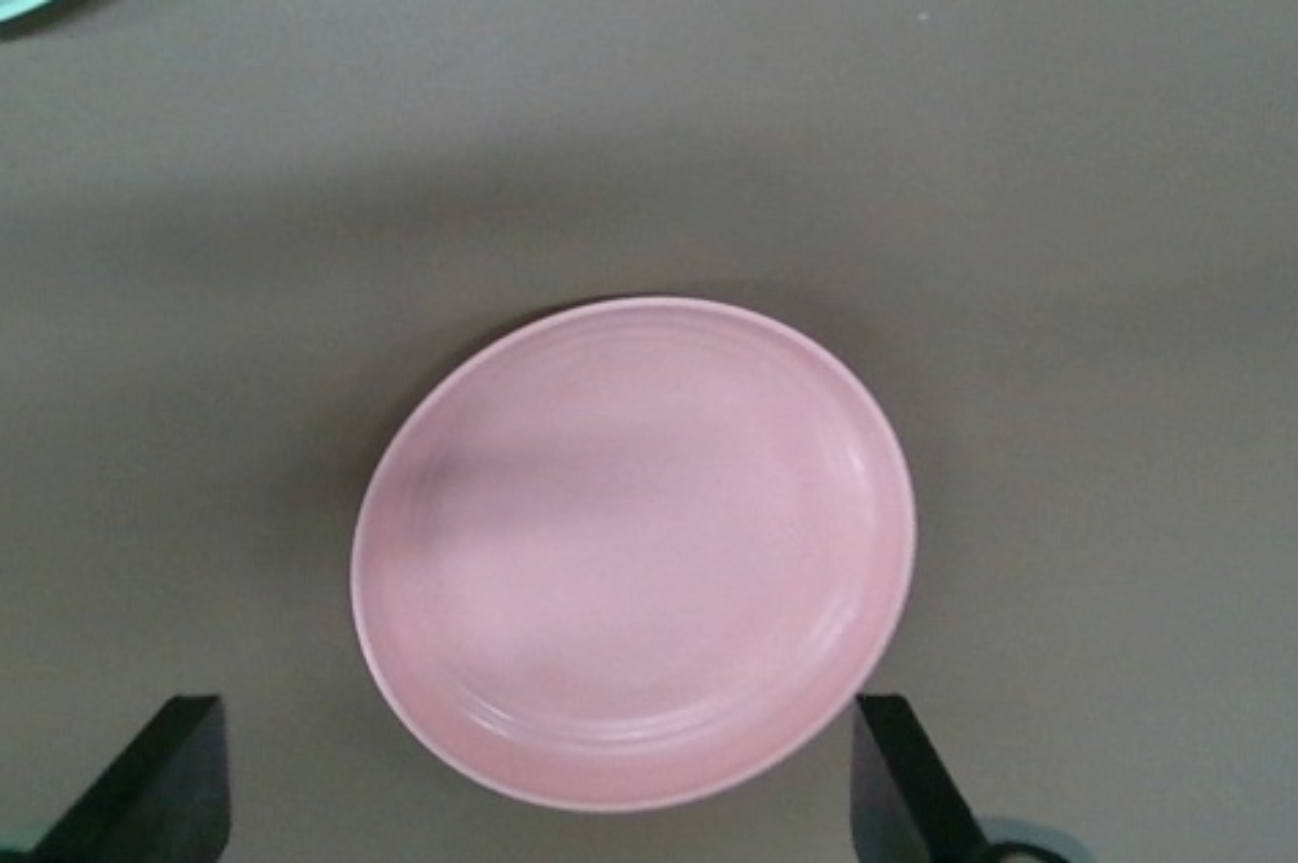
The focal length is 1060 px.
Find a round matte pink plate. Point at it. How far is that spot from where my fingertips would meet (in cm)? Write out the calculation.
Where the fingertips would meet: at (543, 718), depth ≈ 16.4 cm
Round matte pink plate: at (635, 550), depth ≈ 39.3 cm
Forward = object depth − fingertip depth = 39.3 − 16.4 = 22.9 cm
Right of the fingertips ≈ 2.0 cm
Down from the fingertips ≈ 2.4 cm
Straight-line distance = √(forward² + right² + down²) = √(22.9² + 2.0² + 2.4²) = 23.1 cm
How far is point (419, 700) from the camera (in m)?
0.374
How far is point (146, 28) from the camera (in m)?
0.319
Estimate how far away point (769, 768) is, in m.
0.433
